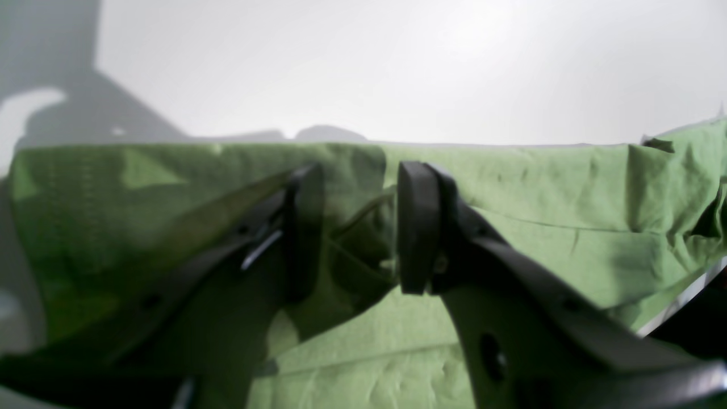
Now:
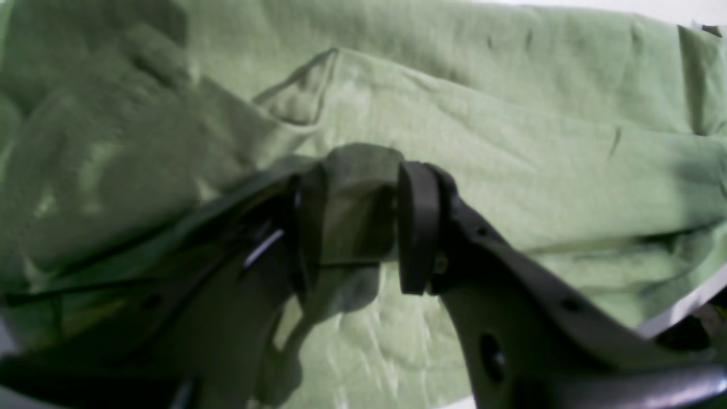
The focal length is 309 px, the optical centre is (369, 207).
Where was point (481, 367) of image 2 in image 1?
on the gripper
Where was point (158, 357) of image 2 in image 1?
on the gripper
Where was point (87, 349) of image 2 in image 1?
on the gripper
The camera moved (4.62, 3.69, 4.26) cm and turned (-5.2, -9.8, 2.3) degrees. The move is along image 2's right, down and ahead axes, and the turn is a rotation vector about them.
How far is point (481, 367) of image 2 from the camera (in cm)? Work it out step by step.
Same point in image 1: it moves with the camera, so can't triangulate
Depth ~ 7.7 cm
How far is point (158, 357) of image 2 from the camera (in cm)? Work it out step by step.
Same point in image 1: it moves with the camera, so can't triangulate
Depth ~ 5.1 cm
